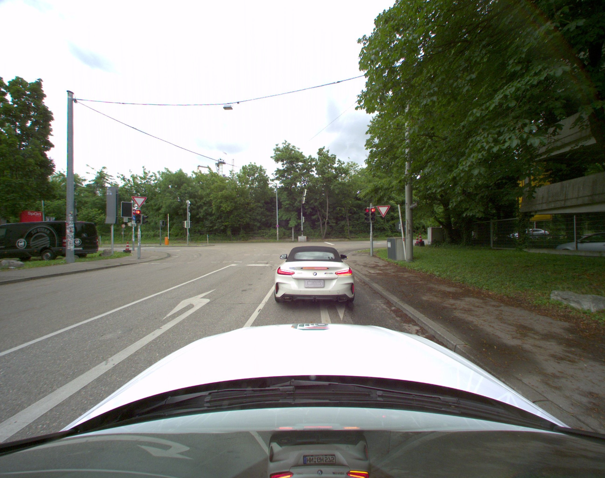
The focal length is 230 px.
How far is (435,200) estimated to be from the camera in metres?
16.7

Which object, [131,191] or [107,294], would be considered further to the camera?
[131,191]

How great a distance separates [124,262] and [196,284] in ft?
31.0

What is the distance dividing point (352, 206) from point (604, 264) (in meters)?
35.4

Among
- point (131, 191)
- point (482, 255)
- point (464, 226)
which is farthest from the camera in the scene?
point (131, 191)

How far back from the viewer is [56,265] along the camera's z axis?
11.4 metres

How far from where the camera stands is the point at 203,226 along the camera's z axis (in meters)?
41.3

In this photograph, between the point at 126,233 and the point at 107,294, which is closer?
the point at 107,294

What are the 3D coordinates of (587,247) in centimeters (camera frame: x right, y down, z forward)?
(1275, 47, 1027)

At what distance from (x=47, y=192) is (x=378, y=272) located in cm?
2720

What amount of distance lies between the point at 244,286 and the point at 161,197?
140 ft

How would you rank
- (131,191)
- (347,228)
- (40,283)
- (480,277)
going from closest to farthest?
(480,277) → (40,283) → (347,228) → (131,191)

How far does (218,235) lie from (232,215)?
5583mm

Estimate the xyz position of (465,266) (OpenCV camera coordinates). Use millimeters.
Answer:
(6095, 1087, 8674)

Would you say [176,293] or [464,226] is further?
[464,226]

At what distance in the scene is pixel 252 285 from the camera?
7.25 metres

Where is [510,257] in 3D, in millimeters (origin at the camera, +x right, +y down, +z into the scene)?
(8677, 825, 9660)

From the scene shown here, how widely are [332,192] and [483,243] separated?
1008 inches

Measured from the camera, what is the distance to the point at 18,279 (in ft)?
25.9

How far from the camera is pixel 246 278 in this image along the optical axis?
27.8ft

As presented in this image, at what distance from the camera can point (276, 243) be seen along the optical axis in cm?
3570

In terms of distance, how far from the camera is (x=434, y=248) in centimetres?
1656

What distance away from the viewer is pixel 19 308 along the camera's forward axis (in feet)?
16.2
